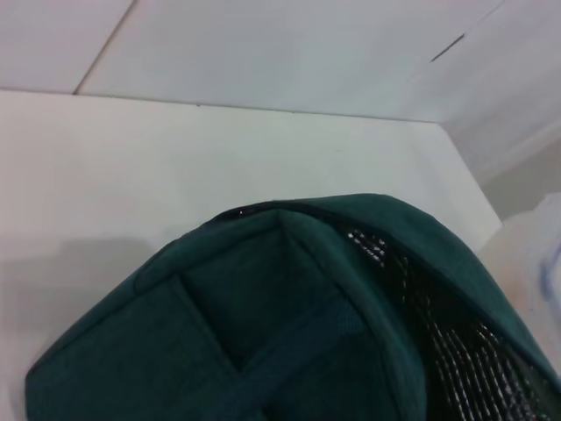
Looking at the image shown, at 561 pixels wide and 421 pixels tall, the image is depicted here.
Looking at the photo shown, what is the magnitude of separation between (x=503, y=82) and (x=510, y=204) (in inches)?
39.23

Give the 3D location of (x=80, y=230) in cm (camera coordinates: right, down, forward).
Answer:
(-11.8, 1.0, 32.6)

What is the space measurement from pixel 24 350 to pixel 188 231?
141 mm

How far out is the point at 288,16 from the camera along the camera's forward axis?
0.40 metres

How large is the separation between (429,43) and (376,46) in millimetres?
80

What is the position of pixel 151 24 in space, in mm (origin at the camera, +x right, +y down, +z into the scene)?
(-79, -120, 342)

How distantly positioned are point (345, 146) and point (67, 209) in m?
0.35

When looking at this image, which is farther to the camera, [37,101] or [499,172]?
[499,172]

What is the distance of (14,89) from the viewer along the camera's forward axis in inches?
13.44

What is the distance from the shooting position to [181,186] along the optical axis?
0.40 m

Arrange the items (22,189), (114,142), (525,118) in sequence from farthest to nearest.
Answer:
(525,118)
(114,142)
(22,189)

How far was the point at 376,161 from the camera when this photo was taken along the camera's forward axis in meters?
0.63

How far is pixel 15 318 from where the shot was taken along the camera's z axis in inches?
10.86

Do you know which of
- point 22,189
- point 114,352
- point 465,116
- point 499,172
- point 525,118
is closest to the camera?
point 114,352

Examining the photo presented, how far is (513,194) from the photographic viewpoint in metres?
1.68

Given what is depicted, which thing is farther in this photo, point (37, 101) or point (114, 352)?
point (37, 101)

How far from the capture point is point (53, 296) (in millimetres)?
295

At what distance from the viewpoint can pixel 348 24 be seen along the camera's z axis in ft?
1.47

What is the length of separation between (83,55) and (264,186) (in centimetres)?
18.5

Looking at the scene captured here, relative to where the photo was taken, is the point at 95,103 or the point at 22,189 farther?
the point at 95,103

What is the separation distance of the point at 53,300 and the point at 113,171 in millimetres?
105

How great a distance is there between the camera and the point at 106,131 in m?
0.38

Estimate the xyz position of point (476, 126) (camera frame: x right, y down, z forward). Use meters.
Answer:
(0.359, -0.154, 0.961)
